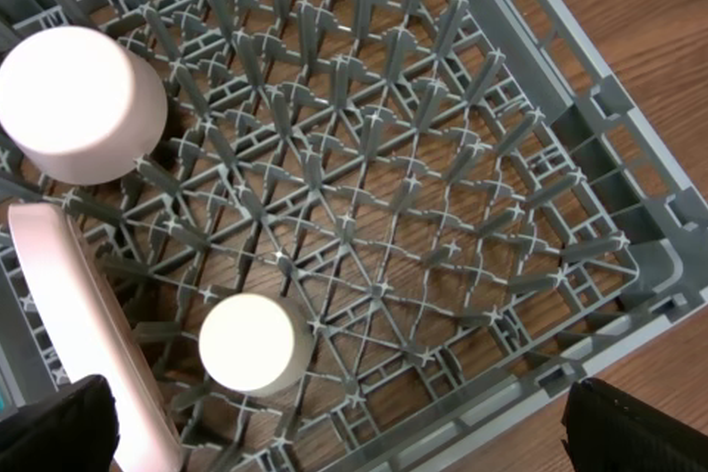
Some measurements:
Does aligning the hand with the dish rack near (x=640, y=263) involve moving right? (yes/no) Yes.
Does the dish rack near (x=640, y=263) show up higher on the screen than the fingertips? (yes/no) Yes.
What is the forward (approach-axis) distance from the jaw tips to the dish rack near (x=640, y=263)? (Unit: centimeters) Approx. 27.4 centimeters.
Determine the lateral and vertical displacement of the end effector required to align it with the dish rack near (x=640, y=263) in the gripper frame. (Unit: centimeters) 24.4 centimeters right / 11.5 centimeters down.
